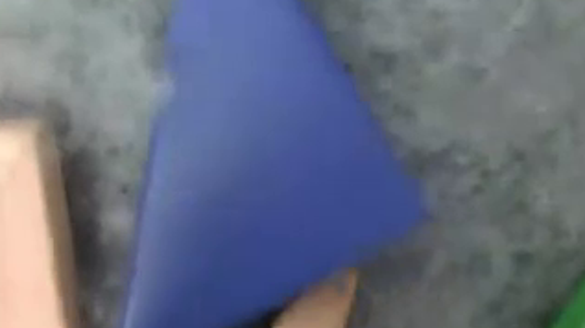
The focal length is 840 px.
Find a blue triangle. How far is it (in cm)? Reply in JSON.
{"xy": [274, 190], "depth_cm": 10.1}
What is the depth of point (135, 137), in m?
0.11
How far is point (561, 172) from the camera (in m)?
0.11
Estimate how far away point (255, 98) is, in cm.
9.7
